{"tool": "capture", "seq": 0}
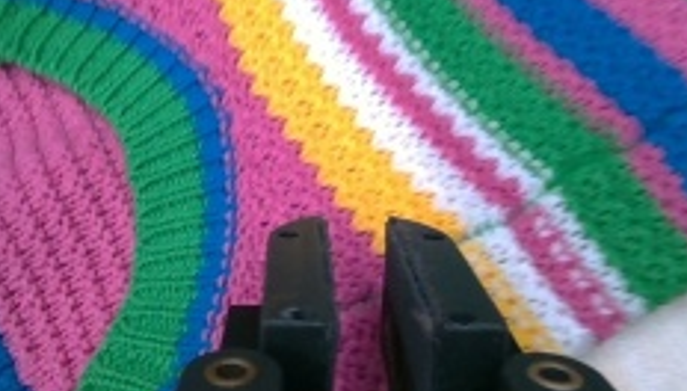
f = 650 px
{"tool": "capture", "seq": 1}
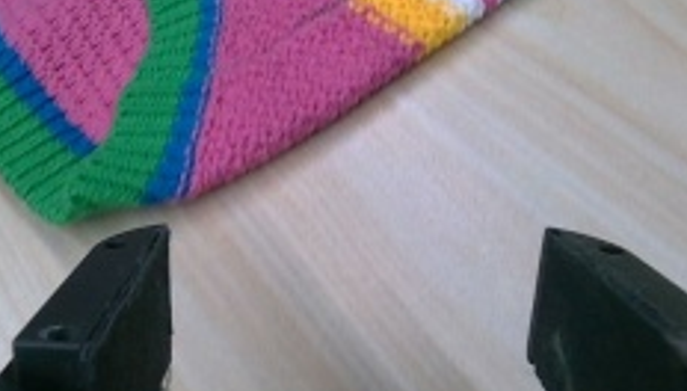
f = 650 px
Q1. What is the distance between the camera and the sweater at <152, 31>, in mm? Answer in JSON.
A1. {"value_mm": 175}

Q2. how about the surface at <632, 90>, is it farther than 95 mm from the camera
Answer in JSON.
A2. {"value": true}

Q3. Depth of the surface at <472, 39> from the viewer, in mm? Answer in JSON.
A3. {"value_mm": 171}

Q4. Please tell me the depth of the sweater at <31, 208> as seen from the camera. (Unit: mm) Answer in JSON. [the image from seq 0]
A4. {"value_mm": 123}

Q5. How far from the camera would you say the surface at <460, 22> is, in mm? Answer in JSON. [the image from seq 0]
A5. {"value_mm": 128}

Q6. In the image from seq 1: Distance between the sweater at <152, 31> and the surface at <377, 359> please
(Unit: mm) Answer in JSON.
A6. {"value_mm": 107}

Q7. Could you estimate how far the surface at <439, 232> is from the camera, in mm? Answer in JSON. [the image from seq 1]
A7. {"value_mm": 148}

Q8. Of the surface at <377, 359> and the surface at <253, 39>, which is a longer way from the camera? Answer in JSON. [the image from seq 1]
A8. {"value": "surface at <253, 39>"}

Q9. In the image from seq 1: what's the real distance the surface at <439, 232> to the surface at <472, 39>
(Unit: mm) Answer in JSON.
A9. {"value_mm": 55}

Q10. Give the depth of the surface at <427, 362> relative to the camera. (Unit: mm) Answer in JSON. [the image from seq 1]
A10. {"value_mm": 134}

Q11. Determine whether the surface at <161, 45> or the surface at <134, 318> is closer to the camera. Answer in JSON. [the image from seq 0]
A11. {"value": "surface at <134, 318>"}

